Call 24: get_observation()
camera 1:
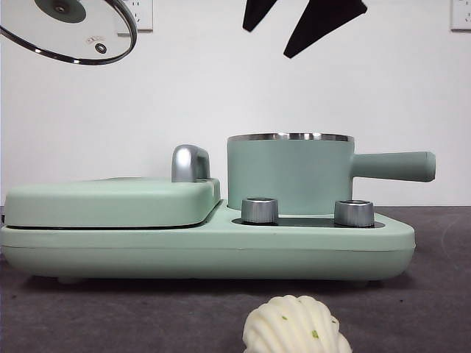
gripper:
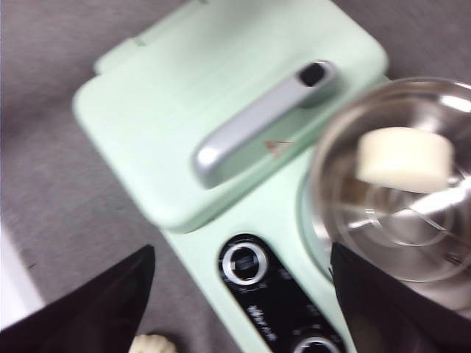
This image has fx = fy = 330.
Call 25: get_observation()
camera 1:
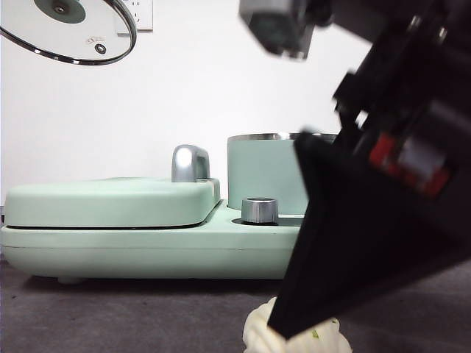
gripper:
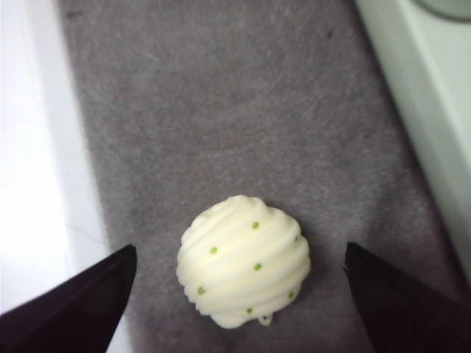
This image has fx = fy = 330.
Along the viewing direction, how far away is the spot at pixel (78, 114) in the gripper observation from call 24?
12 inches
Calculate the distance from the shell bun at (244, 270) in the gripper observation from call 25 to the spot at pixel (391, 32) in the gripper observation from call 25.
5 inches
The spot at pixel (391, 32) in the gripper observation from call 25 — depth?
6 inches
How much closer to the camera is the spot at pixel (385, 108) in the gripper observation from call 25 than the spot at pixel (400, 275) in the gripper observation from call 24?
2 inches
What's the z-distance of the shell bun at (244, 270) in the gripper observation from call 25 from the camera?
5 inches
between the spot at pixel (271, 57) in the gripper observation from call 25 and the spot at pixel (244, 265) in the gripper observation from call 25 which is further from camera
The spot at pixel (271, 57) in the gripper observation from call 25
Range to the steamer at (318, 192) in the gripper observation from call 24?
8 inches
